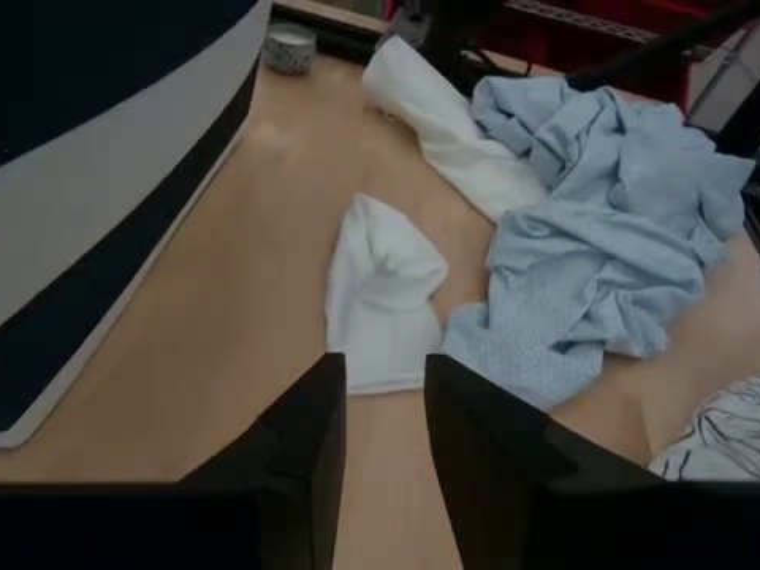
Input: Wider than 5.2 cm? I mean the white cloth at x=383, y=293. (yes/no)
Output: Yes.
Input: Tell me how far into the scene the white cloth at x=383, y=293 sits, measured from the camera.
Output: About 362 mm.
